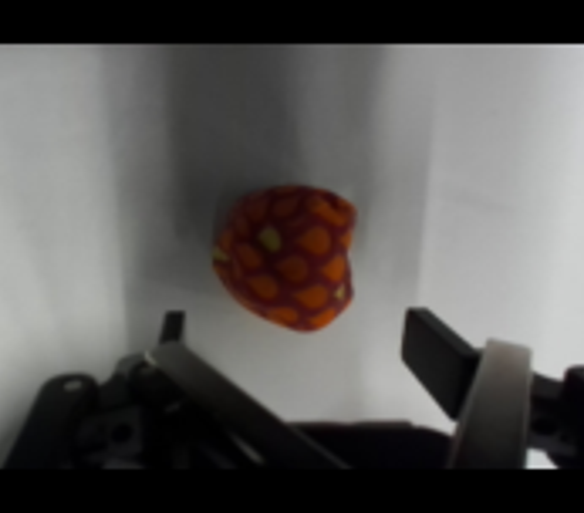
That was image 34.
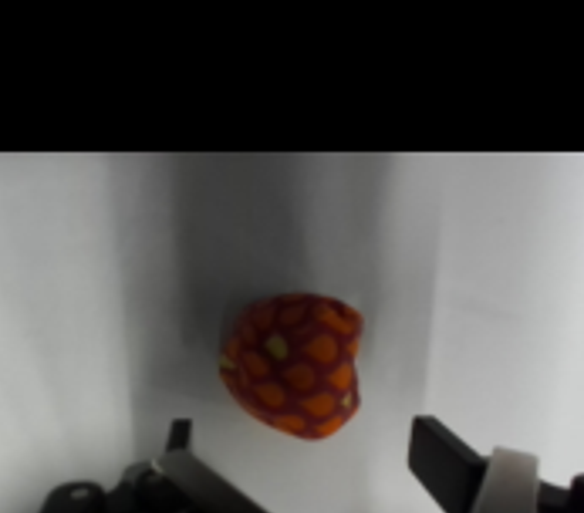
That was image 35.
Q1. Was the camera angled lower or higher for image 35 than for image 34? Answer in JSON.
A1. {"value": "higher"}

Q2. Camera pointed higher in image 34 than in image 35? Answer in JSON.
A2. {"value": "no"}

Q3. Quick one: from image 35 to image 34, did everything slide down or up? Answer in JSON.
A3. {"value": "up"}

